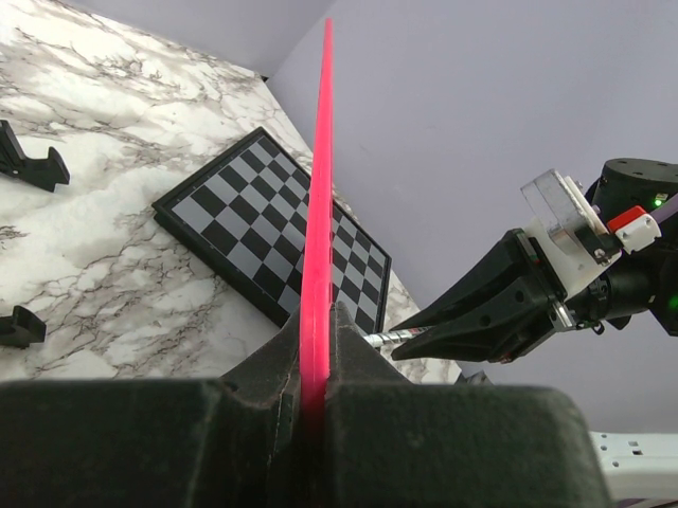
Which is closer to the camera if you compare the spot at (576, 365) and the spot at (269, 82)? -> The spot at (576, 365).
Need to know the nearer one: the spot at (445, 348) or the spot at (172, 231). -> The spot at (445, 348).
What's the distance from my viewpoint to the spot at (580, 218)? -> Approximately 0.232 m.
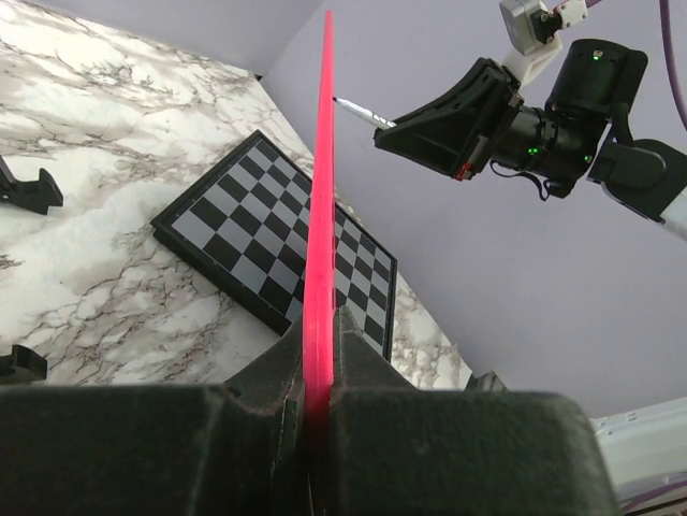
Which is closer to the camera if you compare the spot at (244, 131) and the spot at (336, 340)? -> The spot at (336, 340).
Need to know the nearer one: the spot at (326, 339) or the spot at (239, 163). -> The spot at (326, 339).
What's the distance from my viewpoint to the spot at (181, 118)? -> Approximately 0.552 m.
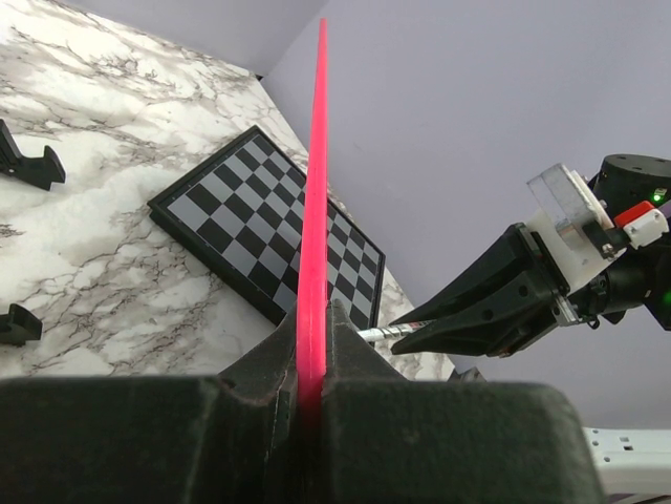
Which is closer to the camera if you compare the spot at (544, 82) and the spot at (515, 313)? -> The spot at (515, 313).
Need to know the nearer one: the spot at (440, 330) or the spot at (652, 481). -> The spot at (440, 330).
What's the distance from my viewpoint to the spot at (408, 108)? -> Approximately 0.759 m.
